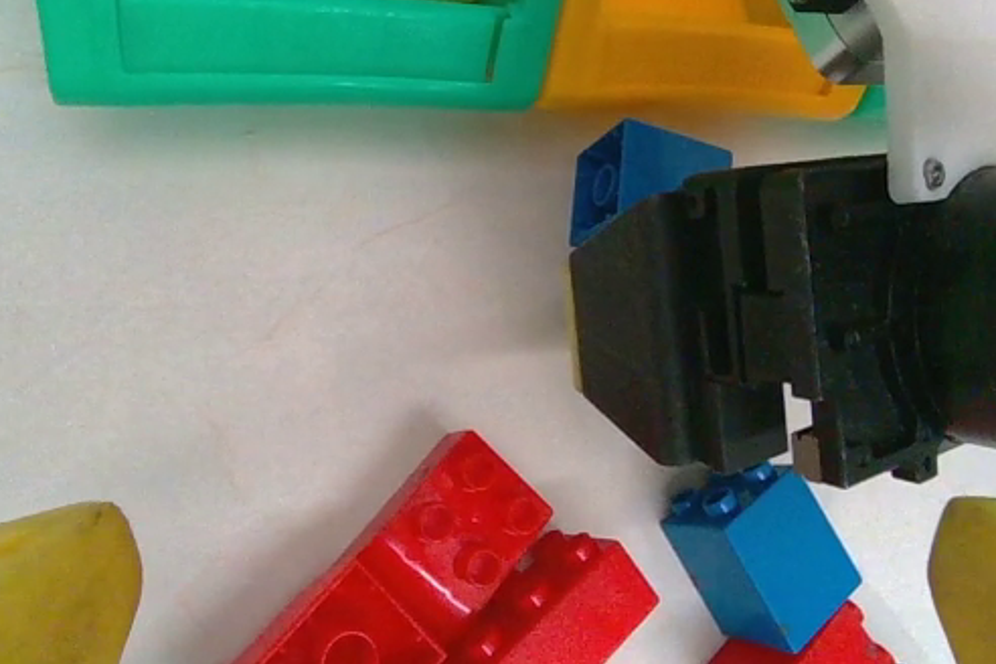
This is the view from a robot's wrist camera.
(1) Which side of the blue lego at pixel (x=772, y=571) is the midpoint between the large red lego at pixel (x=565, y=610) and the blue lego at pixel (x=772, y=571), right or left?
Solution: Left
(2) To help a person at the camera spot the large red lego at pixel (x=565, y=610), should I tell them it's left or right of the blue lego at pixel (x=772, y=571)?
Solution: Left
